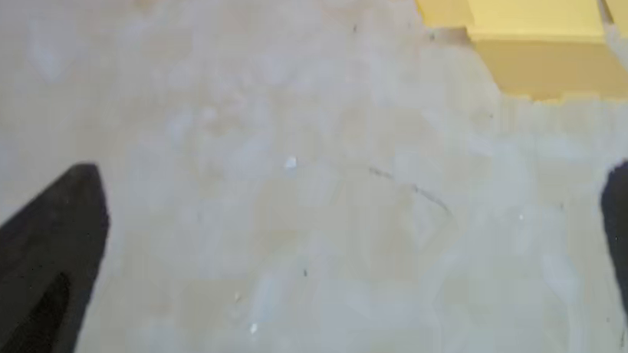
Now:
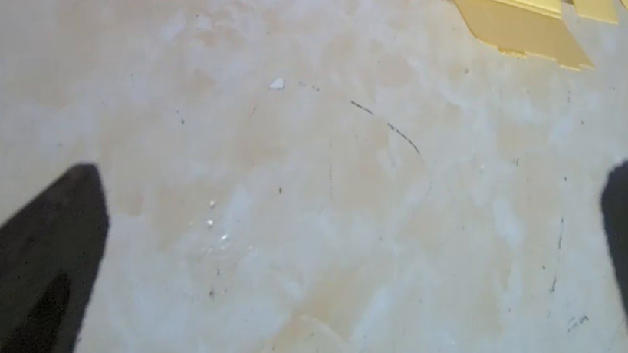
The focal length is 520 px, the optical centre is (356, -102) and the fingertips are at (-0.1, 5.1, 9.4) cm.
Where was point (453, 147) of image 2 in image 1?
[486, 200]
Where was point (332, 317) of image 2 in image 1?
out of view
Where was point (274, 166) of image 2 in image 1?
[296, 249]
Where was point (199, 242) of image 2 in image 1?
[229, 338]
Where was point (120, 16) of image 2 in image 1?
[130, 121]
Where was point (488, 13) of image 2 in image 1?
[517, 56]
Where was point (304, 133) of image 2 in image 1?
[323, 210]
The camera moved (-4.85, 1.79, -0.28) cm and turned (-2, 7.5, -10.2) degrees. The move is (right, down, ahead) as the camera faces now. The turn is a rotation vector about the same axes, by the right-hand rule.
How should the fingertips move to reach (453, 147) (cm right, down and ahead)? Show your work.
Match in image 1: (486, 200)
Lens distortion: small
Corrected for the turn = (486, 200) rotated by (2, -7.5, 10.2) degrees = (363, 183)
Disparity in x = 363 - 453 = -90 px
Pixels from centre = 363 - 356 = 7 px
Depth = (focal length * move right - pixels from centre * move ahead) / disparity = (520 * (-4.85) - 7 * (-0.28)) / (-90) = (-2522 - (-1.96)) / (-90) = -2520.04 / (-90) = 28.0 cm
Right of the camera: about 5.3 cm
Down from the camera: about 12.5 cm
From the fingertips = (right, down, depth) - fingertips = (5.3, 12.5, 28.0) - (-0.1, 5.1, 9.4) = (5.4, 7.4, 18.6) cm
Would the fingertips close on that exact spot? no
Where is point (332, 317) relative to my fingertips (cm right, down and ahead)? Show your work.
Match in image 1: out of view, so can't triangulate
Depth: about 24.0 cm
Right of the camera: about -1.1 cm
Down from the camera: about 18.1 cm
From the fingertips = (right, down, depth) - fingertips = (-1.1, 18.1, 24.0) - (-0.1, 5.1, 9.4) = (-1.0, 13.0, 14.6) cm
Would the fingertips close on that exact spot? no
